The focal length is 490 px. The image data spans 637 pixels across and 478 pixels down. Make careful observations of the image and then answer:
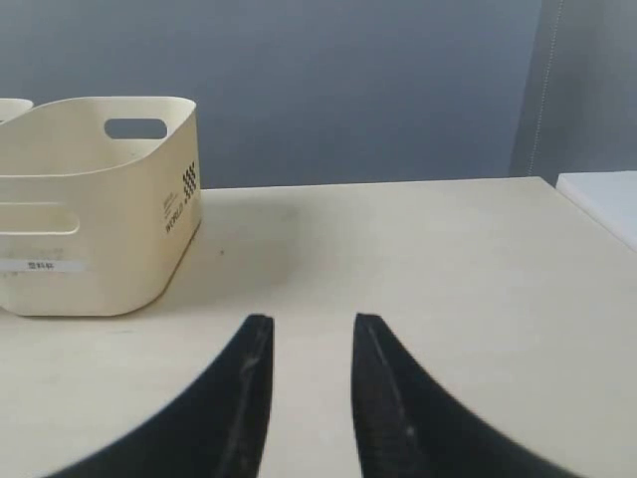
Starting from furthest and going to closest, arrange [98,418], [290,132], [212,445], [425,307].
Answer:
[290,132]
[425,307]
[98,418]
[212,445]

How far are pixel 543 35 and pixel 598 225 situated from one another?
18.38 inches

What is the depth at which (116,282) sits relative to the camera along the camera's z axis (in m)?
0.43

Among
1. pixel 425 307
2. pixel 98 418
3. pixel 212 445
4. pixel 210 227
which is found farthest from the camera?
pixel 210 227

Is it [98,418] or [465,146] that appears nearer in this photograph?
[98,418]

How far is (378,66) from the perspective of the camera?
899mm

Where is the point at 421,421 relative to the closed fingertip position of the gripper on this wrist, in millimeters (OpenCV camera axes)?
(16, -2, -46)

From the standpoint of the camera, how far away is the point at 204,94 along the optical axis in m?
0.90

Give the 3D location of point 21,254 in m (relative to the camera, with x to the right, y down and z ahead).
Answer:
(-0.250, 0.031, 0.418)

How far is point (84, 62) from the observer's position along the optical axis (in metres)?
0.86

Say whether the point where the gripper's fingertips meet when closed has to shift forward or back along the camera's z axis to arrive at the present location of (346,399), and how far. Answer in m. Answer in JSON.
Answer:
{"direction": "forward", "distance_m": 0.245}

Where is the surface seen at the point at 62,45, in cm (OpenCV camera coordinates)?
(-43.5, -29.5, 84.4)

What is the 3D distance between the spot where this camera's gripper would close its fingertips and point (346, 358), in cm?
29.6

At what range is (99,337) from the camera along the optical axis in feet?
1.42

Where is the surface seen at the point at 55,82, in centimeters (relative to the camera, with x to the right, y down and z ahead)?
(-46.1, -23.9, 87.1)

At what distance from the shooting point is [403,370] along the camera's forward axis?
0.09 meters

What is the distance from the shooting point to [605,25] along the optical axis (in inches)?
33.76

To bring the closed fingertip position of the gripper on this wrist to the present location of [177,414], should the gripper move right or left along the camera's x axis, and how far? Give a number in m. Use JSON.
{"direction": "left", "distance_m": 0.020}

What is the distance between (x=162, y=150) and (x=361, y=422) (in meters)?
0.39

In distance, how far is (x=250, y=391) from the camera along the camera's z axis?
0.273ft

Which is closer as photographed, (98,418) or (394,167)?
(98,418)

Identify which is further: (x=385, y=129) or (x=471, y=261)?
(x=385, y=129)

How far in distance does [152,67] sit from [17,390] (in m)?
0.64

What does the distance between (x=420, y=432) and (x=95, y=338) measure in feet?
1.39

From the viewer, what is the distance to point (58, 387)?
382 mm

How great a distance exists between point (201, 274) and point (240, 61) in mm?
495

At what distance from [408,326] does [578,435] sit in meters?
0.15
